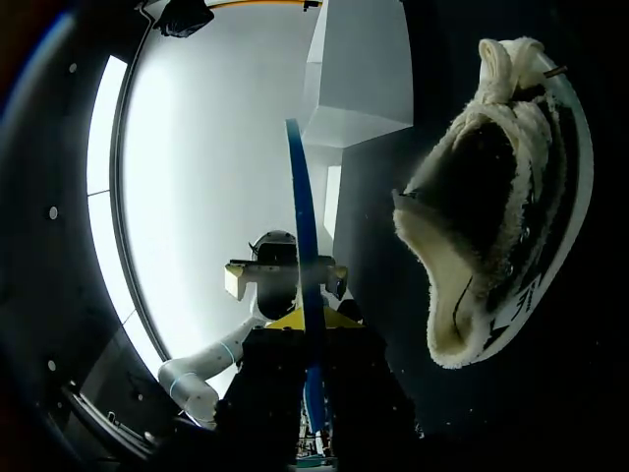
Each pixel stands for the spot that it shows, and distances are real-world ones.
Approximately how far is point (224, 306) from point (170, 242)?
0.753 m

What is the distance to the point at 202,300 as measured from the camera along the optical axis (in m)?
1.641

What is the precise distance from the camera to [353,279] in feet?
1.665

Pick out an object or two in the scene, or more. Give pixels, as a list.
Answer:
- insole [300,226]
- shoe [491,197]

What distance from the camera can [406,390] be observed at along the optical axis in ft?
0.724

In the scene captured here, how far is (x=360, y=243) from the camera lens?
18.32 inches

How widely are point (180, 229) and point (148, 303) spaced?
1.064m

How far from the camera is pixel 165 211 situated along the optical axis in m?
1.364

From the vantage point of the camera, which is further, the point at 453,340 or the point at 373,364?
the point at 453,340

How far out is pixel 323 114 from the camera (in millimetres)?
261

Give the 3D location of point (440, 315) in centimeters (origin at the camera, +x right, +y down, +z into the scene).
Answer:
(10.3, 6.7, 14.0)

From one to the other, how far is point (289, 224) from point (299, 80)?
110.1 cm

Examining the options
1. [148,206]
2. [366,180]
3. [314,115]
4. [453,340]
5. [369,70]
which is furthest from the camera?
[148,206]

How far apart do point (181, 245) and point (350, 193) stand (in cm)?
154.7

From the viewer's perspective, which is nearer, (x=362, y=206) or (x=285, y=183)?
(x=362, y=206)

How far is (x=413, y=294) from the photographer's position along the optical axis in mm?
254

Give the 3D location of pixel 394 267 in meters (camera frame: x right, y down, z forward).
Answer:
(0.124, 0.054, 0.312)

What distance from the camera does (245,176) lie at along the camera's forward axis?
4.557 ft
